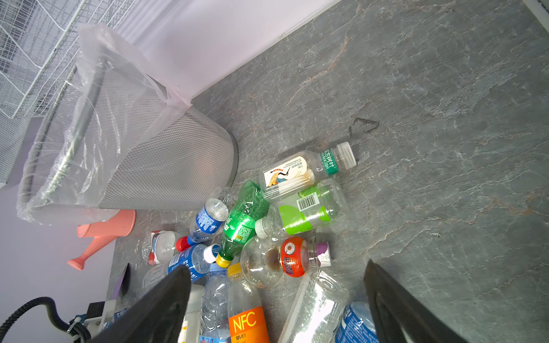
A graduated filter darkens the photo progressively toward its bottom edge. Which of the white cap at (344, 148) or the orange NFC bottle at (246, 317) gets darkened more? the orange NFC bottle
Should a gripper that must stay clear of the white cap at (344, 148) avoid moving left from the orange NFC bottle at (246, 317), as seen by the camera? no
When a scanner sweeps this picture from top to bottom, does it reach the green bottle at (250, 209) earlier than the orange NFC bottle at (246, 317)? yes
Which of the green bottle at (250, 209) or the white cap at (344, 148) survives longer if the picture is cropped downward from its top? the green bottle
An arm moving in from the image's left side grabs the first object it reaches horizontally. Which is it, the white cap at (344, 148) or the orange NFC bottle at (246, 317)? the orange NFC bottle
